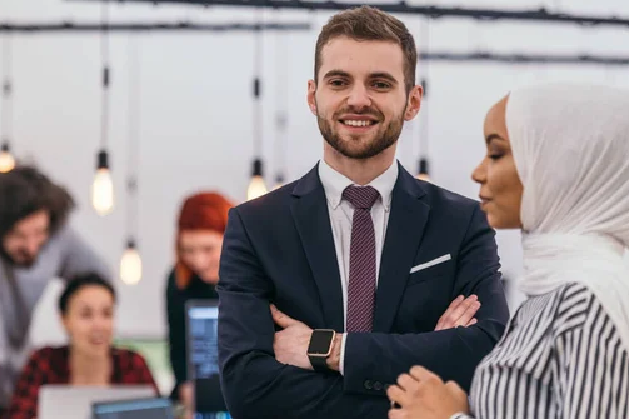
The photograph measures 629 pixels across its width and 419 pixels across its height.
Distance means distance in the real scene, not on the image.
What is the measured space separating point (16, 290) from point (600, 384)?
467 centimetres

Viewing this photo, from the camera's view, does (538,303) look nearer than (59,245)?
Yes

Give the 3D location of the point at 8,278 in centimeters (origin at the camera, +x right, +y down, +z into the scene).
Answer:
(-160, 36, 582)

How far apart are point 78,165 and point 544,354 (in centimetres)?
832

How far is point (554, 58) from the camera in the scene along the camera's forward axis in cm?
918

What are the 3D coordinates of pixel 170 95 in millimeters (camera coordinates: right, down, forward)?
(-1255, -993, 9713)

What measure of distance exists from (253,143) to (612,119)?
26.7 ft

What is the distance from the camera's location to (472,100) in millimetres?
9909

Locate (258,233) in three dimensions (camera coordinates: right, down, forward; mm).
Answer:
(-116, 49, 2288)

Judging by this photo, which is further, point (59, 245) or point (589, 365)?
point (59, 245)

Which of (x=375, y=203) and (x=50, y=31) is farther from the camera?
(x=50, y=31)

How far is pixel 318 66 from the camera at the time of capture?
90.3 inches

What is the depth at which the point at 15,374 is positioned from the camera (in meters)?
5.79

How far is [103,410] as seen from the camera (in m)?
4.14

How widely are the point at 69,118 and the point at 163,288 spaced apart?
167cm

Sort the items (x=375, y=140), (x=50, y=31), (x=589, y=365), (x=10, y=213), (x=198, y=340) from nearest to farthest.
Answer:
(x=589, y=365)
(x=375, y=140)
(x=198, y=340)
(x=10, y=213)
(x=50, y=31)

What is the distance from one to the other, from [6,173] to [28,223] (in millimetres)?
350

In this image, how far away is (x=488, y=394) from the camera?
175 cm

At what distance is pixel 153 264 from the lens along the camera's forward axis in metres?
9.74

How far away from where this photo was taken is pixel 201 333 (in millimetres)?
4589

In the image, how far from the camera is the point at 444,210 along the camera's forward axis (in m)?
2.34

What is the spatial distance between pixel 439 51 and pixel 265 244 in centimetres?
779

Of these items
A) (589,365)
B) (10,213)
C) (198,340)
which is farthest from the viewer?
(10,213)
